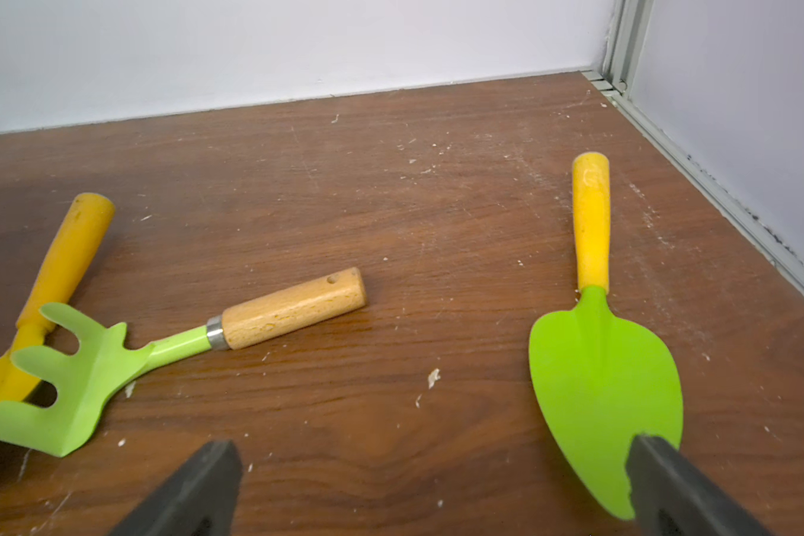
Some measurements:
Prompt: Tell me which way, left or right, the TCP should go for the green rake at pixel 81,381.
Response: Confirmed: left.

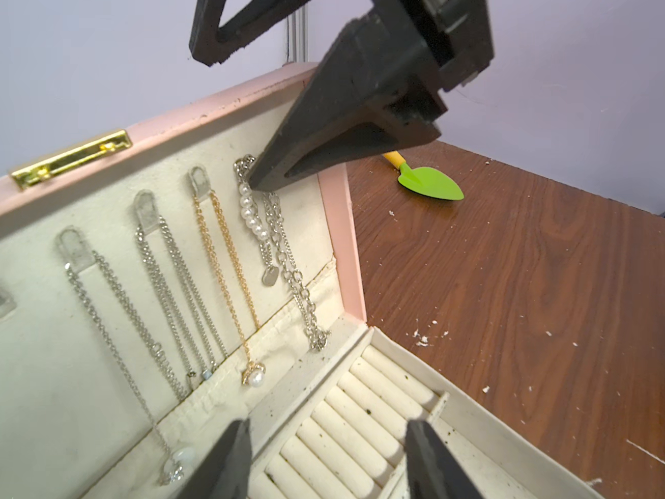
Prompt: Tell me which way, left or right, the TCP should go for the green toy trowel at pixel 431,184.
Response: Confirmed: right.

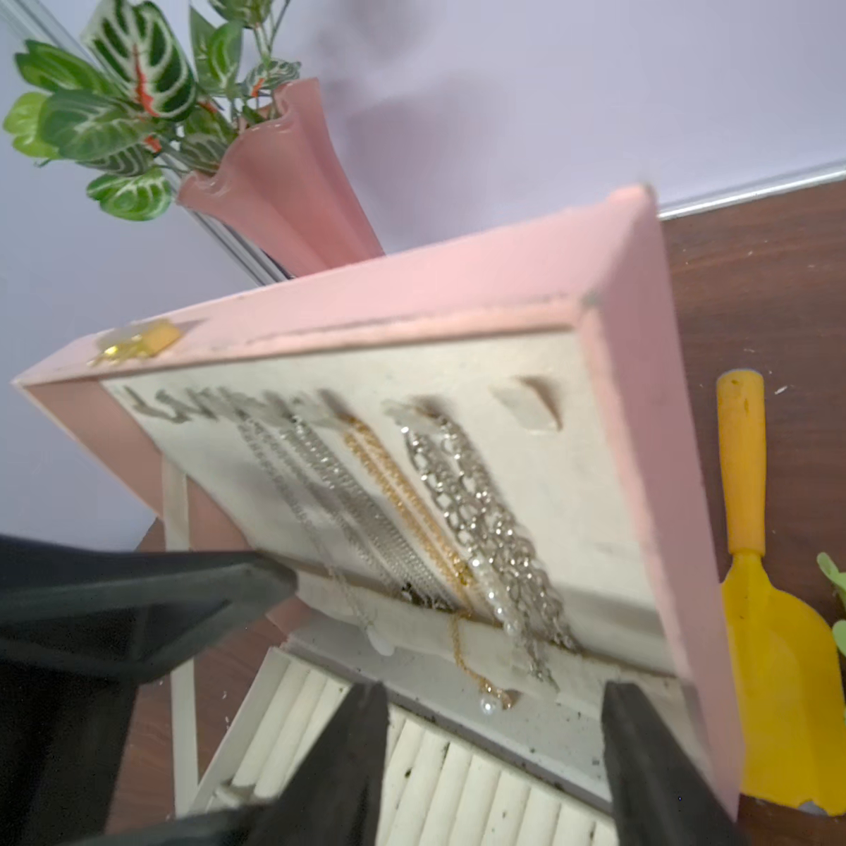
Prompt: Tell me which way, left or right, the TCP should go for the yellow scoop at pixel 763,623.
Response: Confirmed: right.

